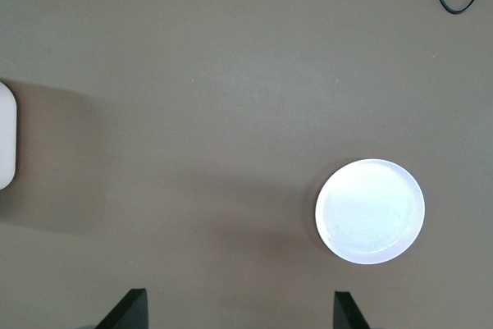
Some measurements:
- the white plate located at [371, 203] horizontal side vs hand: Right.
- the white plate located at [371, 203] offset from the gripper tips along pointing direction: 388 mm.
